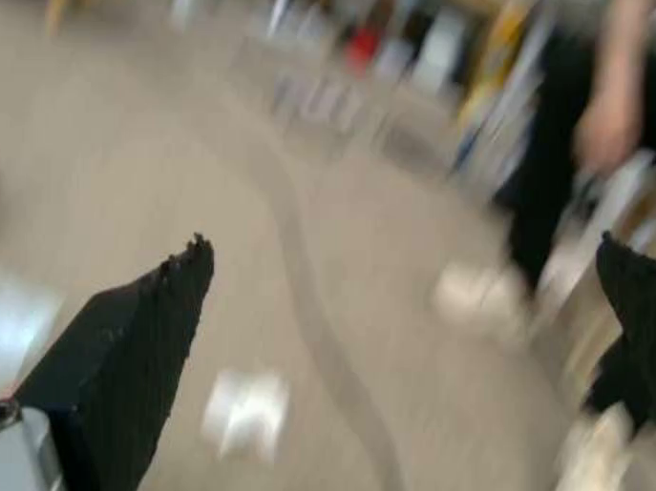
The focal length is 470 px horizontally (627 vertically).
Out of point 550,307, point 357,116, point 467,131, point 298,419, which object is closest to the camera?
point 298,419

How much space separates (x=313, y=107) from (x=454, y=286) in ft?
2.21

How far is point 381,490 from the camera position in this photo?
1.947 ft

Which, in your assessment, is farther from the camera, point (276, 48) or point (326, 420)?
point (276, 48)

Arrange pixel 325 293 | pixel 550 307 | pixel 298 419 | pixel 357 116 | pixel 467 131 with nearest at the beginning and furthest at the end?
pixel 298 419 → pixel 325 293 → pixel 550 307 → pixel 357 116 → pixel 467 131

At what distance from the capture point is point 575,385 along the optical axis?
960 millimetres

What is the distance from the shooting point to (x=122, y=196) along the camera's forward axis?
2.647ft

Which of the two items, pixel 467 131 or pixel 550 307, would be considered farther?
pixel 467 131

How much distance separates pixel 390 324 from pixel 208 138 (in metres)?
0.52

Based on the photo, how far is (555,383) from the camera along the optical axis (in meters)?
0.93

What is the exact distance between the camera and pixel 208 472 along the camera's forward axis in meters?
0.53

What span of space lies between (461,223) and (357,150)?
34.3 cm

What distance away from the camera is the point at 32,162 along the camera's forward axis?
0.78 m

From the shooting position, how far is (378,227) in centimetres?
109.7

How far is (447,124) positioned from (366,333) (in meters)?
1.39

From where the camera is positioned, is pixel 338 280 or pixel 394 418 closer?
pixel 394 418

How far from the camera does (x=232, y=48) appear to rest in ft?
5.11

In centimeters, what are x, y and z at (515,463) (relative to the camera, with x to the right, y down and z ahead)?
(30.2, 26.5, 72.2)

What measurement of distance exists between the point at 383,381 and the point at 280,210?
1.226 ft

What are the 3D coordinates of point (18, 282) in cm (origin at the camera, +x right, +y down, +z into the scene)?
(-37.9, 3.5, 60.5)

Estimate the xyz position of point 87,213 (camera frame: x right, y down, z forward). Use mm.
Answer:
(-368, -37, 748)

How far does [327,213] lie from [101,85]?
524 mm

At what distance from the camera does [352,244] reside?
3.260ft
